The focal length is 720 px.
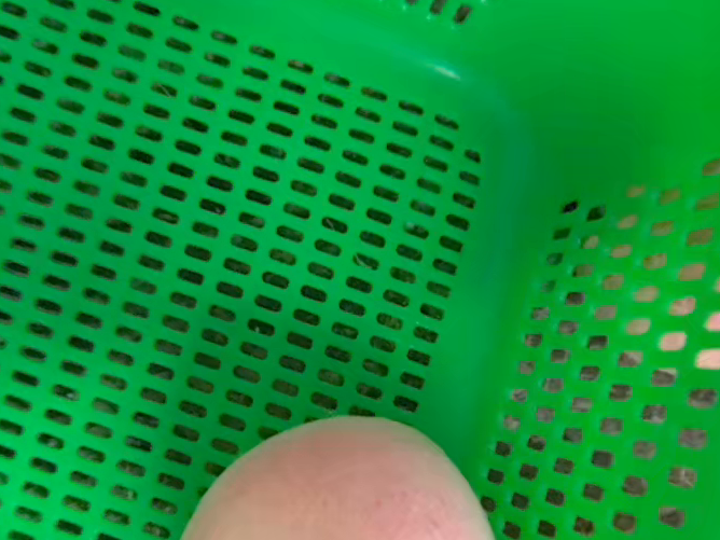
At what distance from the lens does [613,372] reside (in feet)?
0.560

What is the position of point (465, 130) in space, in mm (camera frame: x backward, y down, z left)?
(-227, -38, -30)

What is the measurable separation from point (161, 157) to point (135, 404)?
66 millimetres

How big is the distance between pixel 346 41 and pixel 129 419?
120 mm

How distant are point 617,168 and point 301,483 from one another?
0.113 m

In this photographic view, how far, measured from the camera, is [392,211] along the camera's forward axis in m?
0.217

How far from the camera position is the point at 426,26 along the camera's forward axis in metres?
0.217

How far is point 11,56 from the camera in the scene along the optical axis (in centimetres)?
20.4

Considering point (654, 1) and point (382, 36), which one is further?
point (382, 36)

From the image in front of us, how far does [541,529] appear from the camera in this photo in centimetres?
17.5

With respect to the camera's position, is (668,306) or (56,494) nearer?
(668,306)

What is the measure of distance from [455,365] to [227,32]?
4.44 inches

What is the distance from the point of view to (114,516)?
0.193 metres

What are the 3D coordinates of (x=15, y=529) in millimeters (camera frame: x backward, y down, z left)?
(-185, 67, 95)

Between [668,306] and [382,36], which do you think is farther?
[382,36]

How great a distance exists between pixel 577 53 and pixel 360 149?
0.061 metres

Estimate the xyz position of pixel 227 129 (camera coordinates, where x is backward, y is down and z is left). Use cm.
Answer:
(-21.2, -3.7, 3.9)

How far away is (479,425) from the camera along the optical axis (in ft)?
0.678

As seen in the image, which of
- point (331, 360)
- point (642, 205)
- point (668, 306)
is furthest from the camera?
point (331, 360)

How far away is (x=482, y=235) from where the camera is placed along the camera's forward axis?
22.3cm

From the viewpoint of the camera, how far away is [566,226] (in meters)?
0.209

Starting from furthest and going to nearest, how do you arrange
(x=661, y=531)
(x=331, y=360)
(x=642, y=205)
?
(x=331, y=360)
(x=642, y=205)
(x=661, y=531)

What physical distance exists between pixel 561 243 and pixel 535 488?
0.209 feet
